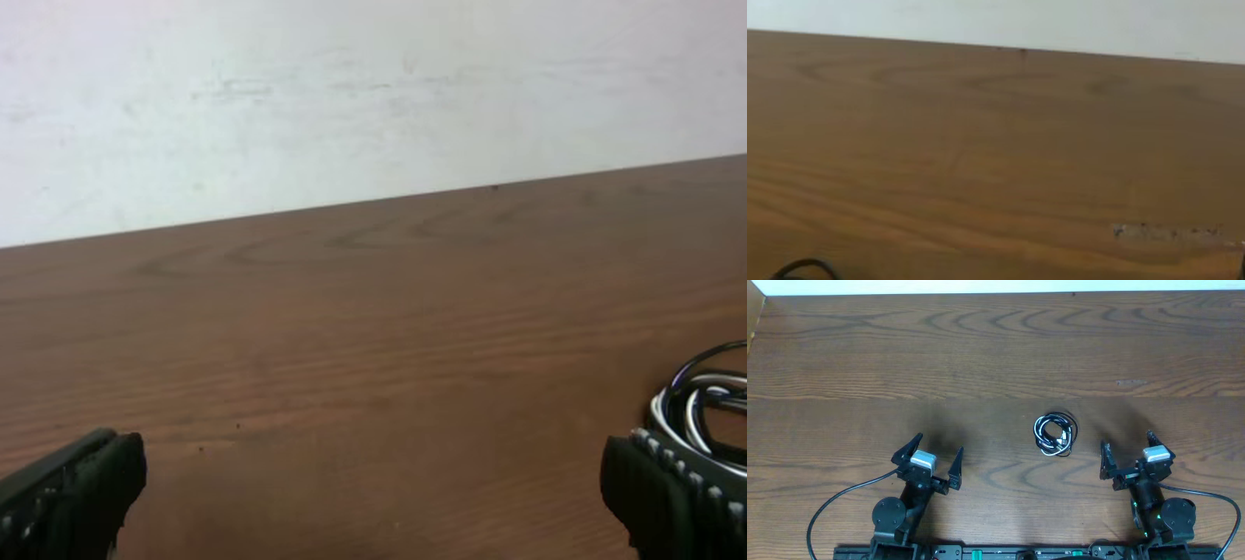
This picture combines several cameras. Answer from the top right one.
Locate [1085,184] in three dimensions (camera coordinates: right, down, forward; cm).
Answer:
(6.9, 3.4, 38.8)

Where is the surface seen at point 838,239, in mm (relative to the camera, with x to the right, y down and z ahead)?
(-107, 67, 332)

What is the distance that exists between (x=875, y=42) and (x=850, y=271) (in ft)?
1.228

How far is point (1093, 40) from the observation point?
1.904 ft

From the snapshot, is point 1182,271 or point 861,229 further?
point 861,229

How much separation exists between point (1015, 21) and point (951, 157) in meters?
0.239

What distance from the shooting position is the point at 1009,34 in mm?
593

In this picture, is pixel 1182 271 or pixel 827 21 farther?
pixel 827 21

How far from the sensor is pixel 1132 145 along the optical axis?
0.431 m

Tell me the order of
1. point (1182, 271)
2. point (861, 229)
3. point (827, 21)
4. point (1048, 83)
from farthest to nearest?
point (827, 21) > point (1048, 83) > point (861, 229) > point (1182, 271)

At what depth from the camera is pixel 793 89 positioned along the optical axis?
50.9 centimetres

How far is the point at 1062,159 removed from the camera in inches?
16.24

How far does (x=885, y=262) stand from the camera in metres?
0.317

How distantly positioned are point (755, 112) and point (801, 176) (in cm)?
12.6

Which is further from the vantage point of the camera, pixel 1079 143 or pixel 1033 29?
pixel 1033 29

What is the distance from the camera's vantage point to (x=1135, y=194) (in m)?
0.379

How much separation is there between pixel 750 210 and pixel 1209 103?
0.422 m

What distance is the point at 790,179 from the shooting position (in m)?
0.385

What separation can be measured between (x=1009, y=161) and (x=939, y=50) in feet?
0.775

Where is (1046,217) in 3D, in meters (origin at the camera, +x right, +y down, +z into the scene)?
(0.036, 0.055, 0.355)

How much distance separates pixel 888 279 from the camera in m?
0.306

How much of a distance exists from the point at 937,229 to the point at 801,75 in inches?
11.46

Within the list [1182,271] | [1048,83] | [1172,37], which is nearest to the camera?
[1182,271]
